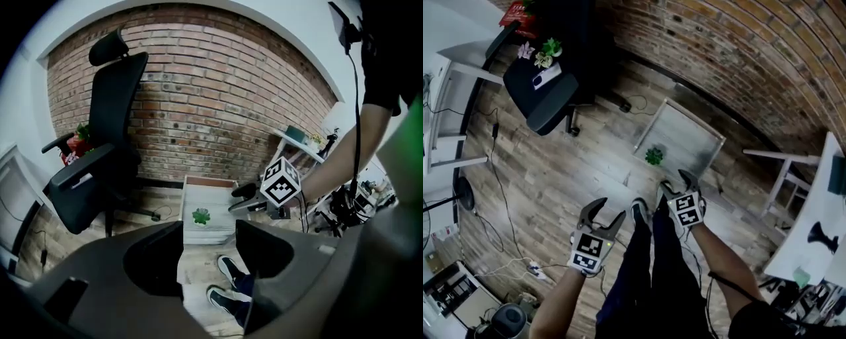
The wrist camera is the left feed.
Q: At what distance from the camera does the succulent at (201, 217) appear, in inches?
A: It's about 15.3in away.
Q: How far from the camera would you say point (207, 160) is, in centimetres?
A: Close to 84.3cm.
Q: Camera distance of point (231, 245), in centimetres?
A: Close to 66.3cm.
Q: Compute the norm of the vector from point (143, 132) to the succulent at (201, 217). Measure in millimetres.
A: The distance is about 684mm.
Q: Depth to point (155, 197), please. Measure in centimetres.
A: Depth: 83.9cm.
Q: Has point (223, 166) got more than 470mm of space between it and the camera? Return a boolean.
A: True
